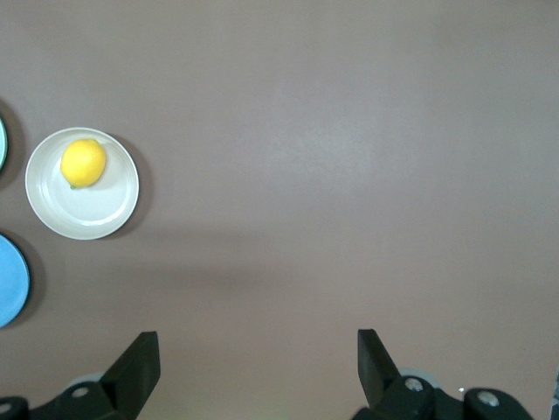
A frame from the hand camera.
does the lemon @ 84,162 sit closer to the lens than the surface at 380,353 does Nope.
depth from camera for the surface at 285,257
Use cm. 63.8
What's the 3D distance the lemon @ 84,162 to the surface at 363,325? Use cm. 58.1
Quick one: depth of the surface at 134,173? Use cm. 59.8
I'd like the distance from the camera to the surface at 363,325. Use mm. 656
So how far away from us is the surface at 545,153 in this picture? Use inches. 24.8
